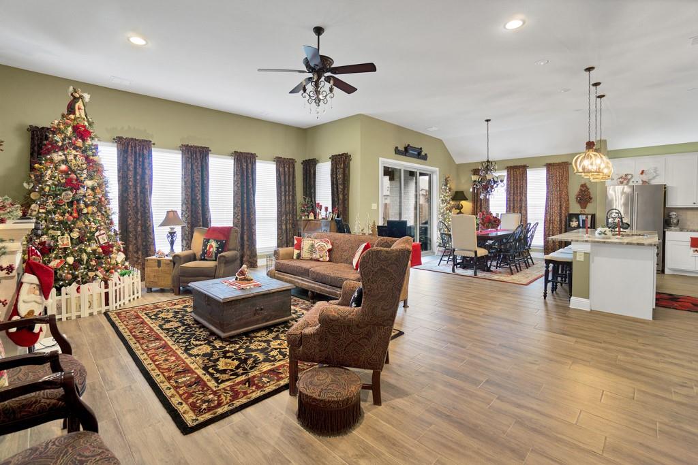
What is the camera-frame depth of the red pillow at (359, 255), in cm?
452.7
